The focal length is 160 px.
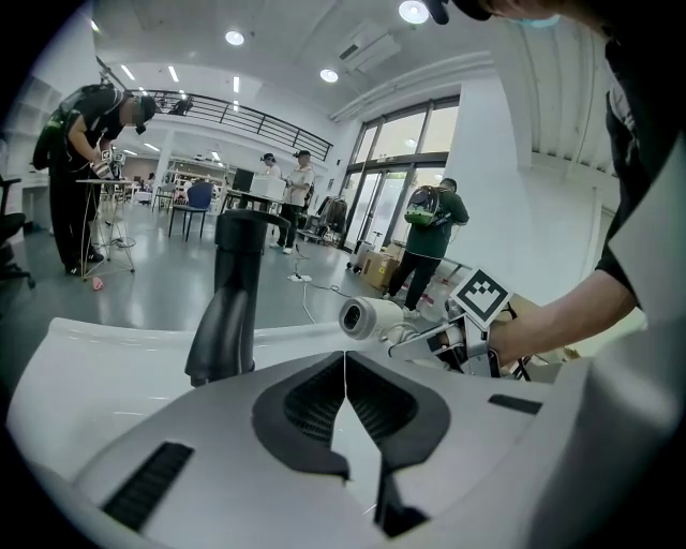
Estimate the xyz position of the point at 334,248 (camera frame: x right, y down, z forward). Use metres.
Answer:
(-0.231, -0.710, 4.406)

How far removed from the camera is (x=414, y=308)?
1.629 m

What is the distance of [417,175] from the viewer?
2.939 meters

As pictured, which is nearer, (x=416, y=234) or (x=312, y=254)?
(x=416, y=234)

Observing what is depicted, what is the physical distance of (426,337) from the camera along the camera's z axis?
196 millimetres

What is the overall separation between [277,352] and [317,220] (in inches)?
199.53

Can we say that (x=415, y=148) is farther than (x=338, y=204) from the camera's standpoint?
No

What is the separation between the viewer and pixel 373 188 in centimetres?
382.2

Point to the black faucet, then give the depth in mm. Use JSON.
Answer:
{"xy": [234, 300], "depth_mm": 105}

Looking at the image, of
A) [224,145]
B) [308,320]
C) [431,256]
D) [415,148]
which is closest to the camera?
[308,320]

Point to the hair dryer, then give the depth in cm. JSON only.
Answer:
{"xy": [369, 316], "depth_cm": 23.2}

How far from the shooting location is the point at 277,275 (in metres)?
1.609

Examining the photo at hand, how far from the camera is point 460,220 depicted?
136.1 cm

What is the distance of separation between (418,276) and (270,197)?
1.903 m

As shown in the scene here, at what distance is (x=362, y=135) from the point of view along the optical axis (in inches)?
169.74

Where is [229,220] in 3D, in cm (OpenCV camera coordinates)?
(-8.4, -4.0, 10.3)

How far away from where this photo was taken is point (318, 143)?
4.691 meters

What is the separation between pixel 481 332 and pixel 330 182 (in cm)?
553.1

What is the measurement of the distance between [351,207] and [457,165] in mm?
2893
